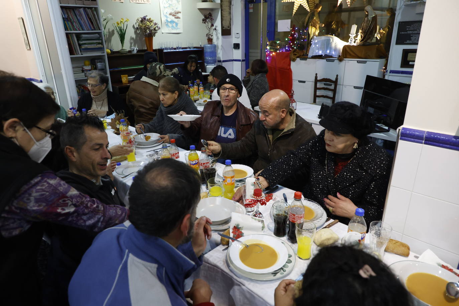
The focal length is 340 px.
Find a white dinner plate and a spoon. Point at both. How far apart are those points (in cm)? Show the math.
White dinner plate: pixel (268, 275), depth ≈ 124.1 cm
Spoon: pixel (239, 241), depth ≈ 136.5 cm
Offset in the image plane ≈ 13.6 cm
Depth offset = 136.5 - 124.1 = 12.4 cm
Total distance = sqrt(offset in the image plane^2 + depth offset^2) = sqrt(13.6^2 + 12.4^2) = 18.4 cm
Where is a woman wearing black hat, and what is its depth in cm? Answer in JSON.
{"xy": [339, 166], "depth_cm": 180.8}
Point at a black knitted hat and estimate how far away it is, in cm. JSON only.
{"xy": [348, 120], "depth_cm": 165.2}
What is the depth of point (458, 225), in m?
1.44
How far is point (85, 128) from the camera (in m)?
1.65
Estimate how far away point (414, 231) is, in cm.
156.0
